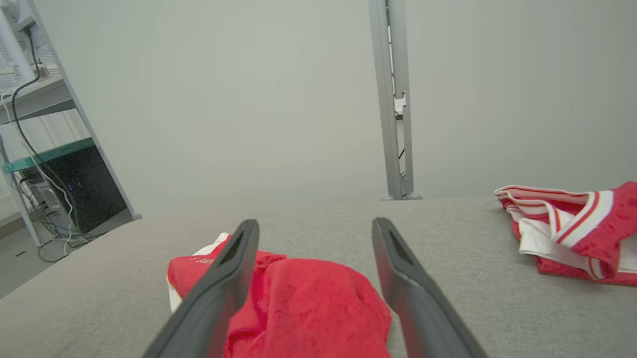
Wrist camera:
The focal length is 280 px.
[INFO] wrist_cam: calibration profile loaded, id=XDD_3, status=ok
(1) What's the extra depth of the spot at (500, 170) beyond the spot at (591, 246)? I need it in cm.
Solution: 47.1cm.
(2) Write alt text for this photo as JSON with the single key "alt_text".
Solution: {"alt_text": "View between two dark gripper fingers of red and white fabric items on a grey surface, with a pale panel behind."}
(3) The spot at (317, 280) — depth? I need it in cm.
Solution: 20.2cm.
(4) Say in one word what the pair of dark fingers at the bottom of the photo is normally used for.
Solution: Gripping
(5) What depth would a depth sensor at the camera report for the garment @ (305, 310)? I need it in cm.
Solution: 17.9cm.
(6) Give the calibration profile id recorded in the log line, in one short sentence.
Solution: The calibration profile id is XDD_3.
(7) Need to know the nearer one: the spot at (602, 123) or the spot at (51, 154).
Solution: The spot at (602, 123).
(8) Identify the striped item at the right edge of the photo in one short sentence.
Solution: It is a folded red and white piece of fabric.
